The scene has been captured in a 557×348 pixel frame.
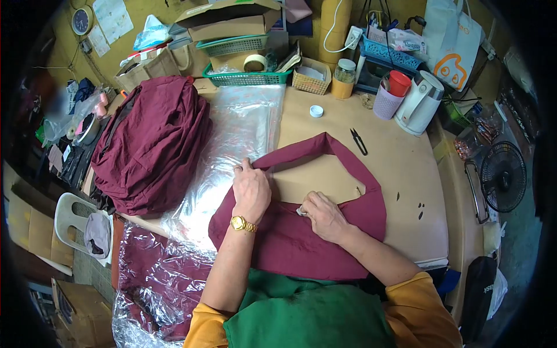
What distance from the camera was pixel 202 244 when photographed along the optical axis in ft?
1.26

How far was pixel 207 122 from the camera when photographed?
496 millimetres

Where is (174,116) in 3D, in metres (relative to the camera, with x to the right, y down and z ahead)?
(-0.278, -0.165, 0.409)

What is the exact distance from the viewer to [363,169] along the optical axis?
1.261ft

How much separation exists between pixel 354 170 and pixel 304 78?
0.35 meters

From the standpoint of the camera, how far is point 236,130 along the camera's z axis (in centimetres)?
51.1

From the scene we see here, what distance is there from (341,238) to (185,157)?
398 mm

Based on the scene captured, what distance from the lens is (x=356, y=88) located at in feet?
1.89

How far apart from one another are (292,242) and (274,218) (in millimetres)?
71

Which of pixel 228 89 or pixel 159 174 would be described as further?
pixel 228 89

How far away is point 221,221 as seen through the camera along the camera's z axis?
377mm

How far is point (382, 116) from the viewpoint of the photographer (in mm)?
509

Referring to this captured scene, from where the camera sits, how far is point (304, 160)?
45.9 centimetres

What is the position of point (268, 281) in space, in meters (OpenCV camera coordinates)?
(-0.018, 0.254, 0.379)

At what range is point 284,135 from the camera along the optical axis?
50.1 cm

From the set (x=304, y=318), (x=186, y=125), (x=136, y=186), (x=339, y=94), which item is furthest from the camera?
(x=339, y=94)

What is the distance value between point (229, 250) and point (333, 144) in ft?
1.06

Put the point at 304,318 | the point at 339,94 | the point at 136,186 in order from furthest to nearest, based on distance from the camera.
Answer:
the point at 339,94, the point at 136,186, the point at 304,318

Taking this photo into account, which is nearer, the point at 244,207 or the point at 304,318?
the point at 304,318

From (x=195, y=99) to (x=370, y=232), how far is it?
558mm

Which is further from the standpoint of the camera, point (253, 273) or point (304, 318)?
point (253, 273)

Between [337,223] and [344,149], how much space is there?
177mm

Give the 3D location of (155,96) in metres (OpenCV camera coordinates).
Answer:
(-0.362, -0.240, 0.404)
